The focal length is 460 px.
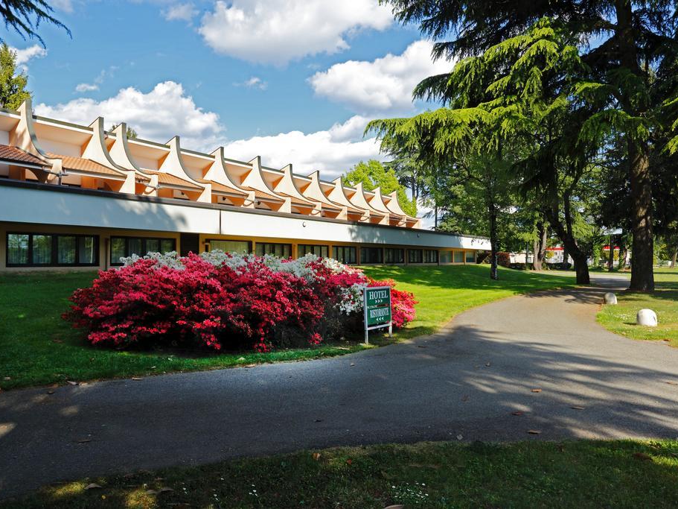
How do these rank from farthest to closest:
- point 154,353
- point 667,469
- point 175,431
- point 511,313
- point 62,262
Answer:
point 62,262
point 511,313
point 154,353
point 175,431
point 667,469

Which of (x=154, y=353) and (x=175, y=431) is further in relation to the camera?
(x=154, y=353)

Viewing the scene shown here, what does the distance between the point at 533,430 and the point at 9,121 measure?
100ft

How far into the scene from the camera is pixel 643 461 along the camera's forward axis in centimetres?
397

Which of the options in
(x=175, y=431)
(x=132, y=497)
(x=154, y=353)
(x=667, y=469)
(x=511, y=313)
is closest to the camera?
(x=132, y=497)

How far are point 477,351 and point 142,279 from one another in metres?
7.05

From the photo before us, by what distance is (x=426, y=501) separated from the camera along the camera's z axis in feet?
10.4

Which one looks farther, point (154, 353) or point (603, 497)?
point (154, 353)

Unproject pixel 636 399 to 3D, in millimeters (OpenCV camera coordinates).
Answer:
(3805, 1857, 5993)

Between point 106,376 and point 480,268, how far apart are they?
143 ft

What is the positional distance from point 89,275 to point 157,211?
14.8 feet

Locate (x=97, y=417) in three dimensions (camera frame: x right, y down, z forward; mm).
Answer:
(-2600, 1757, 4900)

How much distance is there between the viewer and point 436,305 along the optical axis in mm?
18055

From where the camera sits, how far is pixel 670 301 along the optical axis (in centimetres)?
1811

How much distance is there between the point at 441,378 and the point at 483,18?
20310 millimetres

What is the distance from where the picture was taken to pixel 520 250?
249 feet

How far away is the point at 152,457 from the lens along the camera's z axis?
386 centimetres

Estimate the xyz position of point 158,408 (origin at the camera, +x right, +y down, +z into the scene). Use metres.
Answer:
(-2.09, 1.77, 5.28)

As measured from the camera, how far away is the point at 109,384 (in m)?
6.23

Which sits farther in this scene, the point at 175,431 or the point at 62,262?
the point at 62,262

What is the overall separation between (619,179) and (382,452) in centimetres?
2937

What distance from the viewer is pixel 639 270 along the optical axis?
2217 centimetres

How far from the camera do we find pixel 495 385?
21.7 feet
